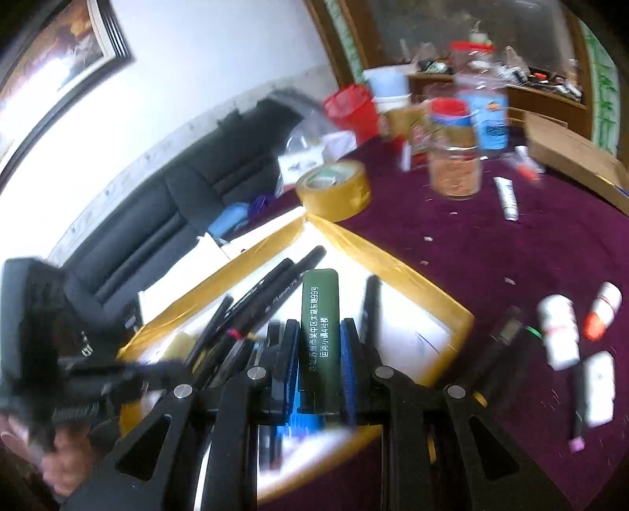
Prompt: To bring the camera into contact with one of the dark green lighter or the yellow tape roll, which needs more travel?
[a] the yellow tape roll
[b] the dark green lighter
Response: a

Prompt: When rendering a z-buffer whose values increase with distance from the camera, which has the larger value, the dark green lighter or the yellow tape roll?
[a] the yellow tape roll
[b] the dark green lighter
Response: a

